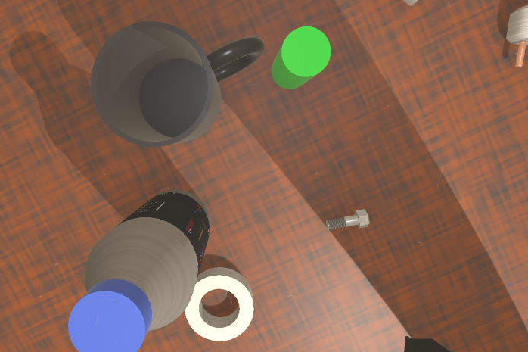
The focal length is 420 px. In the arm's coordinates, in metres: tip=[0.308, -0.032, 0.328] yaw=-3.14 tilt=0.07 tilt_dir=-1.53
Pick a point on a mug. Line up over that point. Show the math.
Mug: pixel (163, 82)
Going straight down, the gripper lands at: (225, 195)
Error right in the picture ≈ -0.048 m
Error up in the picture ≈ 0.088 m
Picture right, in the arm's axes = (cos(yaw), sin(yaw)) = (cos(-3.14), sin(-3.14)) = (-1.000, -0.002)
Picture up, in the arm's axes = (-sin(yaw), cos(yaw)) = (0.002, -1.000)
Move = error right · picture right + error up · picture up = -0.048 · (-1.000, -0.002) + 0.088 · (0.002, -1.000) = (0.048, -0.088) m
New position = tip + move = (0.308, -0.032) + (0.048, -0.088) = (0.356, -0.120) m
Length of the move = √(0.048² + (-0.088)²) = 0.100 m
Lined up to begin with (within 0.02 m)? 0.100 ≥ 0.02, so no
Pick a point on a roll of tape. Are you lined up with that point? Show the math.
Roll of tape: pixel (225, 323)
Going straight down, the gripper lands at: (225, 195)
Error right in the picture ≈ 0.001 m
Error up in the picture ≈ -0.101 m
Picture right, in the arm's axes = (cos(yaw), sin(yaw)) = (cos(-3.14), sin(-3.14)) = (-1.000, -0.002)
Picture up, in the arm's axes = (-sin(yaw), cos(yaw)) = (0.002, -1.000)
Move = error right · picture right + error up · picture up = 0.001 · (-1.000, -0.002) + (-0.101) · (0.002, -1.000) = (-0.001, 0.101) m
New position = tip + move = (0.308, -0.032) + (-0.001, 0.101) = (0.307, 0.069) m
Length of the move = √((-0.001)² + 0.101²) = 0.101 m
Lined up (within 0.02 m)? 0.101 ≥ 0.02, so no
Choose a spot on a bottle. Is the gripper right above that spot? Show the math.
Bottle: pixel (140, 276)
Going straight down, the gripper lands at: (225, 195)
Error right in the picture ≈ -0.032 m
Error up in the picture ≈ -0.012 m
Picture right, in the arm's axes = (cos(yaw), sin(yaw)) = (cos(-3.14), sin(-3.14)) = (-1.000, -0.002)
Picture up, in the arm's axes = (-sin(yaw), cos(yaw)) = (0.002, -1.000)
Move = error right · picture right + error up · picture up = -0.032 · (-1.000, -0.002) + (-0.012) · (0.002, -1.000) = (0.032, 0.012) m
New position = tip + move = (0.308, -0.032) + (0.032, 0.012) = (0.340, -0.020) m
Length of the move = √(0.032² + 0.012²) = 0.034 m
Lined up (within 0.02 m)? 0.034 ≥ 0.02, so no
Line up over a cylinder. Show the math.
Cylinder: pixel (300, 57)
Going straight down, the gripper lands at: (225, 195)
Error right in the picture ≈ 0.046 m
Error up in the picture ≈ 0.095 m
Picture right, in the arm's axes = (cos(yaw), sin(yaw)) = (cos(-3.14), sin(-3.14)) = (-1.000, -0.002)
Picture up, in the arm's axes = (-sin(yaw), cos(yaw)) = (0.002, -1.000)
Move = error right · picture right + error up · picture up = 0.046 · (-1.000, -0.002) + 0.095 · (0.002, -1.000) = (-0.046, -0.095) m
New position = tip + move = (0.308, -0.032) + (-0.046, -0.095) = (0.262, -0.127) m
Length of the move = √((-0.046)² + (-0.095)²) = 0.106 m
Lined up to begin with (within 0.02 m)? 0.106 ≥ 0.02, so no
